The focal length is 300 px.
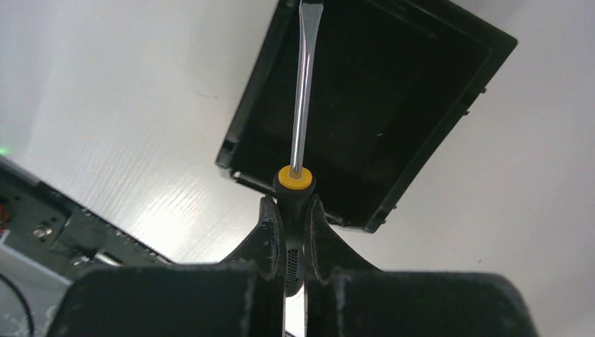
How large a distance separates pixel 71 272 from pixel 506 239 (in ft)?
1.62

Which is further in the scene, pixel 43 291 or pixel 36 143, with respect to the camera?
pixel 43 291

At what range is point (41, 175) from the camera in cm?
31.0

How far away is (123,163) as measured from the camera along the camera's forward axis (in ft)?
0.97

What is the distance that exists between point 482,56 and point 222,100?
190 mm

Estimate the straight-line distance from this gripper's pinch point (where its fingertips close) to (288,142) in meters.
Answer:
0.12

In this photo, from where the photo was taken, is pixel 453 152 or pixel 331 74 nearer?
pixel 331 74

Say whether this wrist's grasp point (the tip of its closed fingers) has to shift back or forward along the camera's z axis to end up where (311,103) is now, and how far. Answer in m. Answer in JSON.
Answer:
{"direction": "forward", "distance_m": 0.100}

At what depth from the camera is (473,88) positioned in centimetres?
16.3

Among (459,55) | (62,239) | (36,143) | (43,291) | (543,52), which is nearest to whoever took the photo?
(459,55)

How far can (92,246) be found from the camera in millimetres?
341

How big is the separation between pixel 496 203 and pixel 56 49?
411mm

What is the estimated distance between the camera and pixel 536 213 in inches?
11.28

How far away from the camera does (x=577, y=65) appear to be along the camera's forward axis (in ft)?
0.73

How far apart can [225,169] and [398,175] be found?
11.9cm

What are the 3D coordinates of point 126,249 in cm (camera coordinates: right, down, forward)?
(-19.7, 9.2, 34.1)

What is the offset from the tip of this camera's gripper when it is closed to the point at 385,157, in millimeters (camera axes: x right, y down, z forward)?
(66, -25, 80)

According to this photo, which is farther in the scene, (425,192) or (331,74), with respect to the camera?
(425,192)

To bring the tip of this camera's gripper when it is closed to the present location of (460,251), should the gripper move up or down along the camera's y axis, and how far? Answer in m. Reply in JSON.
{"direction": "down", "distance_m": 0.070}

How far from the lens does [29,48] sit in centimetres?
24.9

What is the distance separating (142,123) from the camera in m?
0.27

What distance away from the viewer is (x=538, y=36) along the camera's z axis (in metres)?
0.21

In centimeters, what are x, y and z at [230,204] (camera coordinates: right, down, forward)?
(-7.1, 3.7, 30.8)

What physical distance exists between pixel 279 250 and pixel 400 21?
20.0cm

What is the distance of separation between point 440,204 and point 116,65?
1.032 ft

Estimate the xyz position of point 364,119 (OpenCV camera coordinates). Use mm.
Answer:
(54, -41, 253)

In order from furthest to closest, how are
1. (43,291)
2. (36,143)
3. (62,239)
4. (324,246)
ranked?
(43,291) > (62,239) > (36,143) > (324,246)
